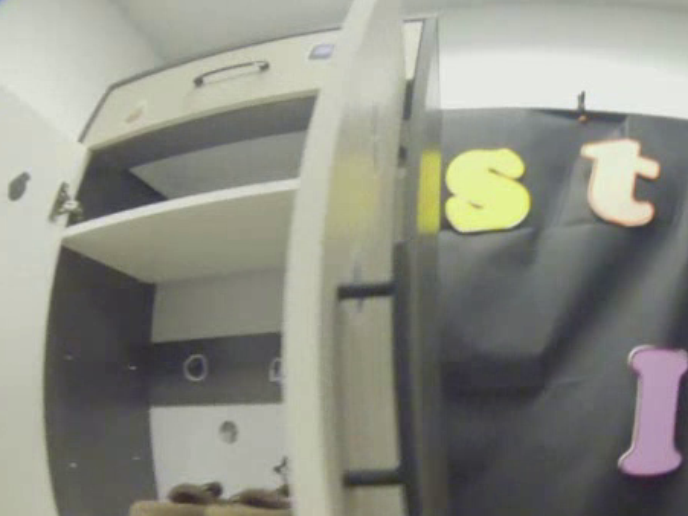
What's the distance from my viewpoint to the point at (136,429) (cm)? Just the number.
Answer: 85
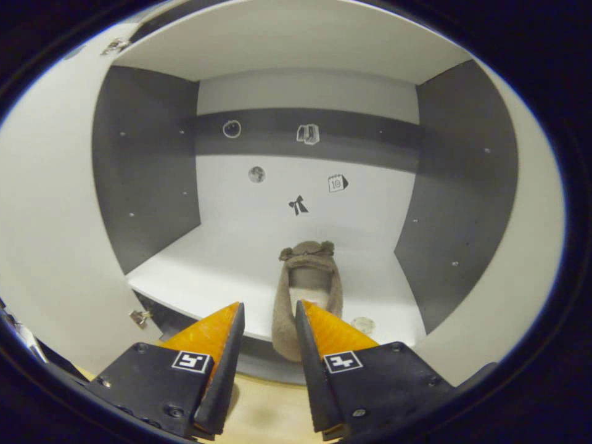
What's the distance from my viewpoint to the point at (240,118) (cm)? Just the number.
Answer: 43
